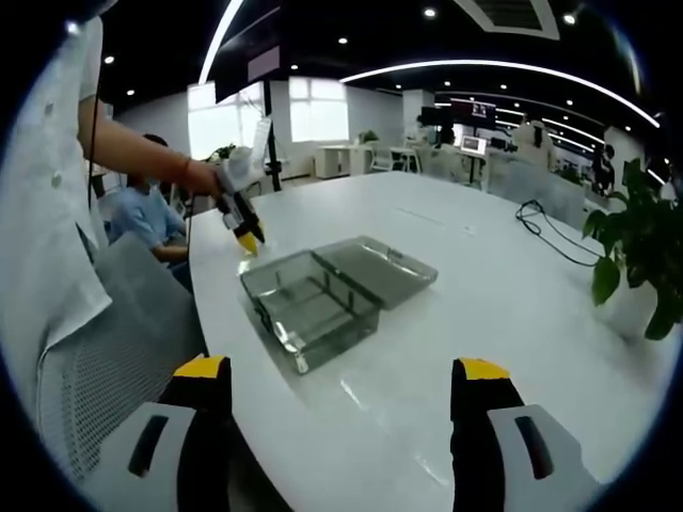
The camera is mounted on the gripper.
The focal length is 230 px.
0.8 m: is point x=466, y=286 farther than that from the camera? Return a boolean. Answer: false
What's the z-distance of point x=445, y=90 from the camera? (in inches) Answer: The depth is 167.5 in.
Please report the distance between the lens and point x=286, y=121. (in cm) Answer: About 431.6 cm.
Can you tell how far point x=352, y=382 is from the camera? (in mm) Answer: I'd estimate 204 mm.
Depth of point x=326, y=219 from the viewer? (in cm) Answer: I'd say 58.8 cm.
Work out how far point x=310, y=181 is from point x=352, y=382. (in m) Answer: Somewhere around 4.725 m.
